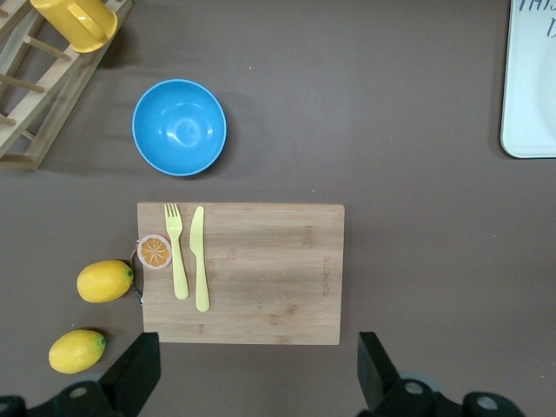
- Estimate how far from the lens the orange at [153, 248] is.
A. 21 cm
B. 33 cm
C. 13 cm
D. 54 cm
- D.
- Determine whether the orange at [153, 248] is wider than 8 cm.
A. Yes
B. No
- B.
- The wooden cutting board at [274, 255] less wide than 20 cm?
A. Yes
B. No
- B.
- Camera-to-wooden cutting board at [274, 255] range?
A. 108 cm
B. 54 cm
C. 77 cm
- B.
